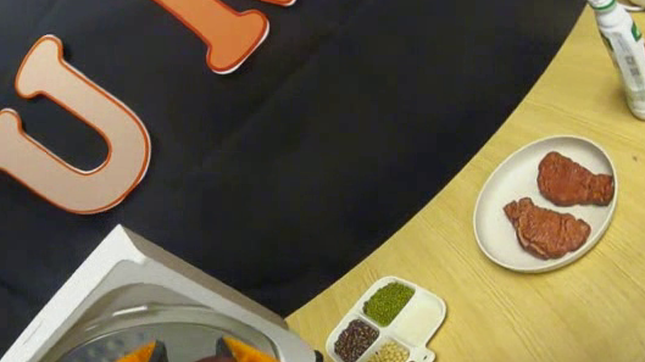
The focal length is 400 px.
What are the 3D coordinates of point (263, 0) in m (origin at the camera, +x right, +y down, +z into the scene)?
(-0.069, -0.300, 0.523)

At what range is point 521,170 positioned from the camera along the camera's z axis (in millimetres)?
507

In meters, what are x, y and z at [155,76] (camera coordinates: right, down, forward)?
(-0.251, -0.187, 0.548)

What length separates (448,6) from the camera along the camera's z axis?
585 millimetres

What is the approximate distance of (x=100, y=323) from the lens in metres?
0.208

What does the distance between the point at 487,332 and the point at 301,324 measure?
343 millimetres

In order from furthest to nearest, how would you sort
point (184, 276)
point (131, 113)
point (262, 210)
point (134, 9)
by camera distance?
point (262, 210) > point (131, 113) > point (134, 9) > point (184, 276)

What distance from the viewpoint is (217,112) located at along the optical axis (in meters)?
0.600

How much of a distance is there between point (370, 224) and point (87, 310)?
61.9 centimetres

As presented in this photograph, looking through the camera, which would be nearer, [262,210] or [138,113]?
[138,113]

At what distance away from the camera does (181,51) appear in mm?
539

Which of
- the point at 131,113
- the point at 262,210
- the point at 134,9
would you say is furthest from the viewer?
the point at 262,210

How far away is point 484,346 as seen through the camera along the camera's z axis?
0.384 m

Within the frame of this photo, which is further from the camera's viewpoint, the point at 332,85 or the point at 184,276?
the point at 332,85

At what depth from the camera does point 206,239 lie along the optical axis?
719mm

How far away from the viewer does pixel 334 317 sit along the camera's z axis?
597mm

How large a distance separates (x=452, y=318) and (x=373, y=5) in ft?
1.668

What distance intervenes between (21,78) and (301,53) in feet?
1.541

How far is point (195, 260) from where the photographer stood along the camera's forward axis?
29.18 inches

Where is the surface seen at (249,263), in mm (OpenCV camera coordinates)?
(-141, 190, 768)

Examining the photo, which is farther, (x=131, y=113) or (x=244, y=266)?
(x=244, y=266)

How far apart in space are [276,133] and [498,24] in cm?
47.4

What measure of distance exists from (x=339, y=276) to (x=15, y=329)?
2.344 ft
